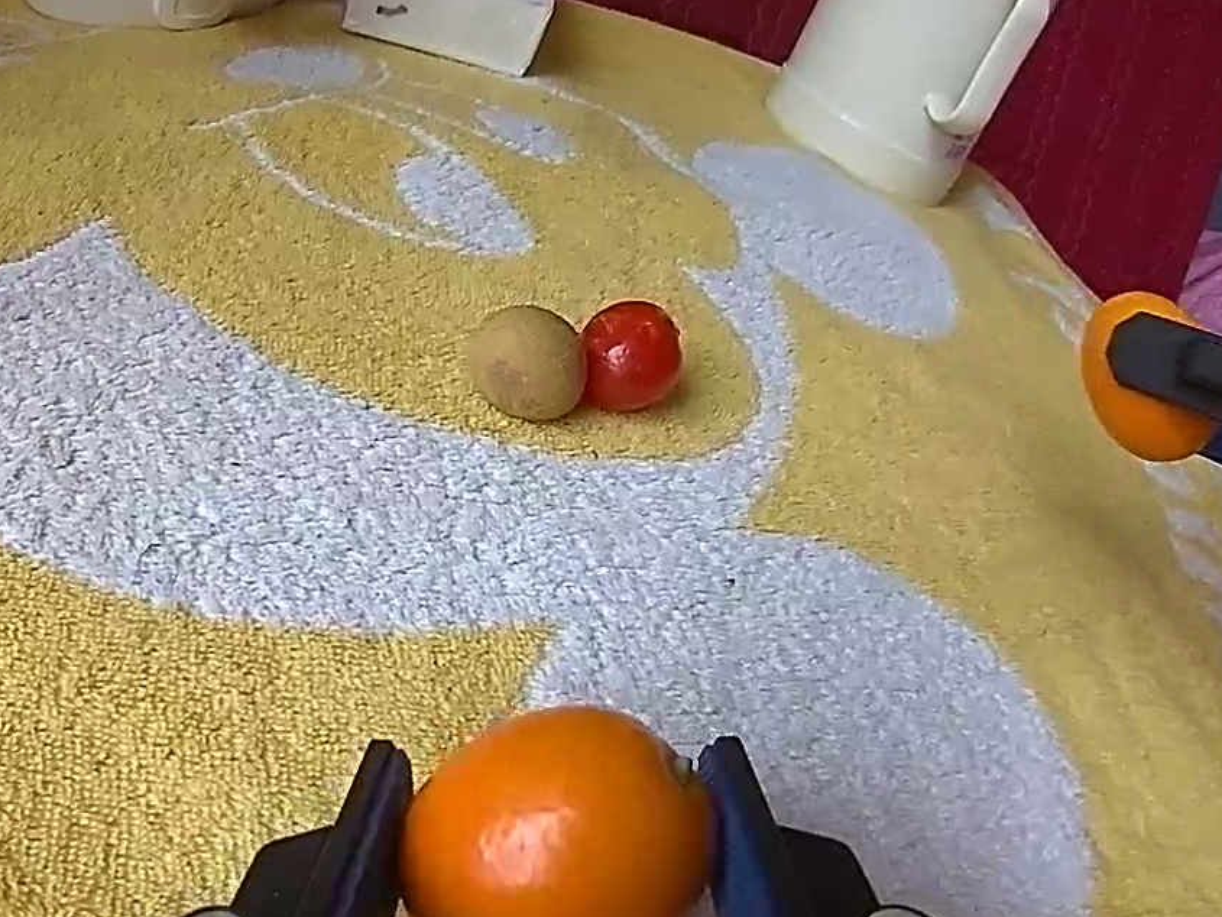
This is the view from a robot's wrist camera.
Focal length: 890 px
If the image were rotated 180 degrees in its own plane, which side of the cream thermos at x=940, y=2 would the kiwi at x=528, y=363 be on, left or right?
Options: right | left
right
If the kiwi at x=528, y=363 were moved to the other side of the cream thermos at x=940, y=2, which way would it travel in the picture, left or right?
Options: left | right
right
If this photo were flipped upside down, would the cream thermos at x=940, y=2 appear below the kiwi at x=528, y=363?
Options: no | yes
yes
